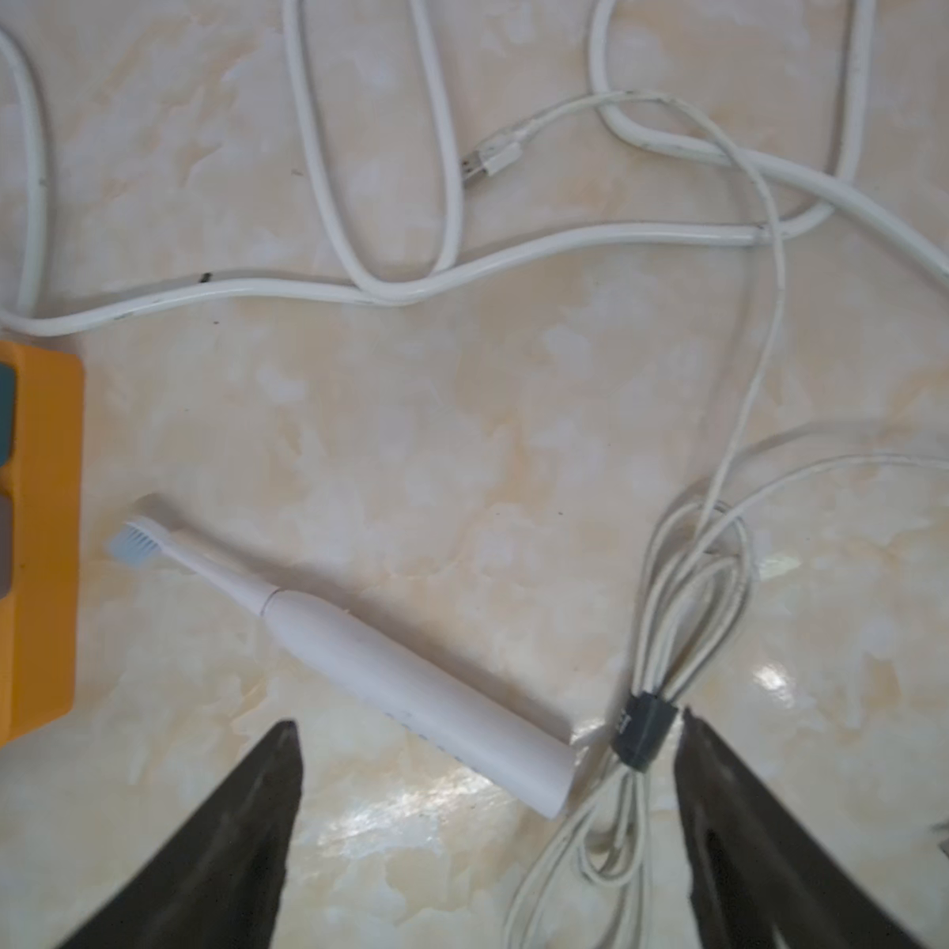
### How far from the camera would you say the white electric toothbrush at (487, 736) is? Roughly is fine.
around 0.20 m

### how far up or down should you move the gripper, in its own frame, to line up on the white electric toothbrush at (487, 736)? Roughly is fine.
0.09 m down

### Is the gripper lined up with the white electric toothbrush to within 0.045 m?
no

